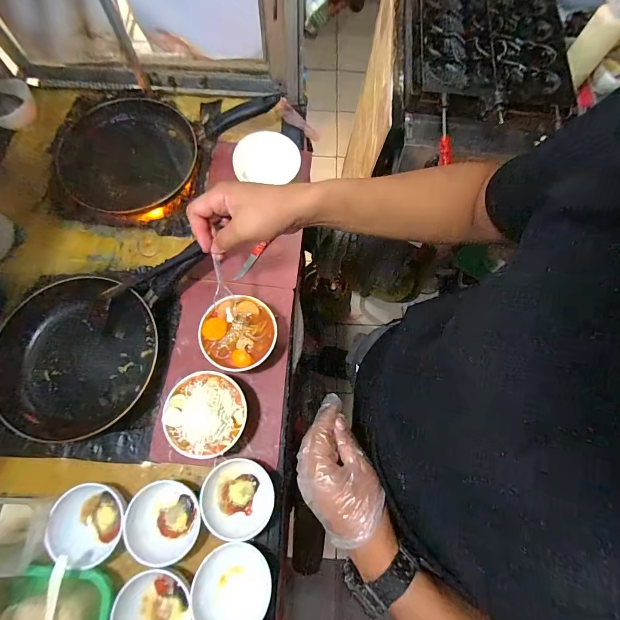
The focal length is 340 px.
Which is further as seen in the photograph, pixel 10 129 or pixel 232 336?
pixel 10 129

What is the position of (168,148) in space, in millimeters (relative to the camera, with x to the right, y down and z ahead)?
(-269, -307, 644)

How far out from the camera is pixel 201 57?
25.22 inches

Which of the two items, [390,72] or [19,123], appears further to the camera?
[390,72]

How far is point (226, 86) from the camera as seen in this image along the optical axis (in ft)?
2.257

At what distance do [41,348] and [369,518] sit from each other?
0.520m

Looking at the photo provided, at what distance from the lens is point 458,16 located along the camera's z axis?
78.7 cm

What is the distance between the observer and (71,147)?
61.0 cm

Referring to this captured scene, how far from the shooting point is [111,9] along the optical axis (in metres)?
0.542

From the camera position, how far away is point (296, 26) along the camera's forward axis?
53.7 centimetres

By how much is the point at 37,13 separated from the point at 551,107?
97.7 cm

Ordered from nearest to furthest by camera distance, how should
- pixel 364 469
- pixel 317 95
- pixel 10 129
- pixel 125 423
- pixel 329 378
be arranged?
pixel 364 469 < pixel 125 423 < pixel 10 129 < pixel 329 378 < pixel 317 95

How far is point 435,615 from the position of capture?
0.308 m

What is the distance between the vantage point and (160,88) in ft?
2.253

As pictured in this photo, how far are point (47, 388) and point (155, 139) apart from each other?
1.542ft

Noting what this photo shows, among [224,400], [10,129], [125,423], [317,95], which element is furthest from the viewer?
[317,95]

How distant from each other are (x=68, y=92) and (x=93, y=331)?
503mm

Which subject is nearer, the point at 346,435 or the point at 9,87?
the point at 346,435

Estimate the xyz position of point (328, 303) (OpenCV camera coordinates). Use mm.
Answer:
(80, -26, 1524)

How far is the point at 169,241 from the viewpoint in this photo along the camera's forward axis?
58.6 cm

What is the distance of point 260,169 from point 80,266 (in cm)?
33.8

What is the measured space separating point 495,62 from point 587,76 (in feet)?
1.231

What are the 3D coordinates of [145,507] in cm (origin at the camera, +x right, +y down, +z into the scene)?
(-22.0, 26.4, 45.4)
